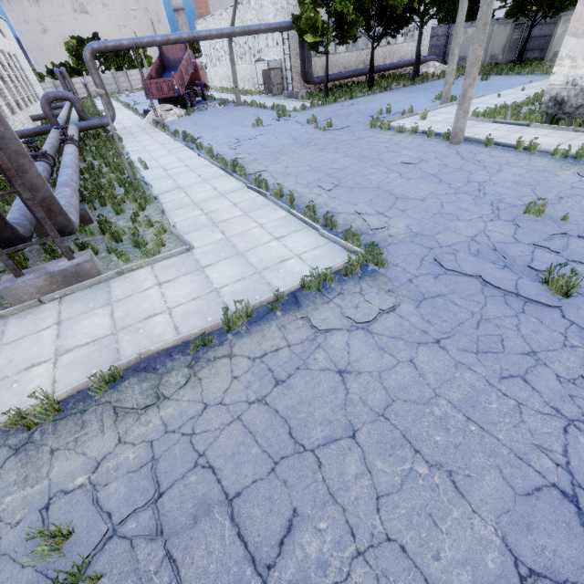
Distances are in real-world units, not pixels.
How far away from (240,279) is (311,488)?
4.16m

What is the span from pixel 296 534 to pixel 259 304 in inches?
136

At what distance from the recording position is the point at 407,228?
283 inches

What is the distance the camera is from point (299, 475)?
3.31m

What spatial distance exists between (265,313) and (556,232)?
6.53 m

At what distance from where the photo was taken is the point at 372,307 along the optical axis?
5.13 m

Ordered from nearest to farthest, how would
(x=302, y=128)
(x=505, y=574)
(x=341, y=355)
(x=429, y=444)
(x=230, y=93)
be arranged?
(x=505, y=574) → (x=429, y=444) → (x=341, y=355) → (x=302, y=128) → (x=230, y=93)

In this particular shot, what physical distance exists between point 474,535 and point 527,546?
1.43 feet

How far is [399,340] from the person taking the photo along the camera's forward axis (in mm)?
4605

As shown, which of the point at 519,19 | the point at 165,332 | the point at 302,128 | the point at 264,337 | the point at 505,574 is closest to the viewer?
the point at 505,574

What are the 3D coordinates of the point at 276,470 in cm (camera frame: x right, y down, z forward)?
(-18, 207, 338)

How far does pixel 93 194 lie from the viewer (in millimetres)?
11305

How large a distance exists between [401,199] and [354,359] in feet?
19.4

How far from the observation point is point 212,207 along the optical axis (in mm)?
9539

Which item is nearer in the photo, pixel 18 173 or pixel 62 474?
pixel 62 474

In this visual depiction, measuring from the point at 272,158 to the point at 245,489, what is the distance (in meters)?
12.8

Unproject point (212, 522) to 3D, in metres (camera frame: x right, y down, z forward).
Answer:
(-0.83, 2.40, 3.04)

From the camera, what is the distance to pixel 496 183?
8.59 meters

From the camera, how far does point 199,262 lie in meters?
7.04

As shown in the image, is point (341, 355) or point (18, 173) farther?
point (18, 173)

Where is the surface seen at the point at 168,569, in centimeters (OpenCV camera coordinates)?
(-118, 265, 279)

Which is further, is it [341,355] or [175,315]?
[175,315]

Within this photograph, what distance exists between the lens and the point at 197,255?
7.28 meters
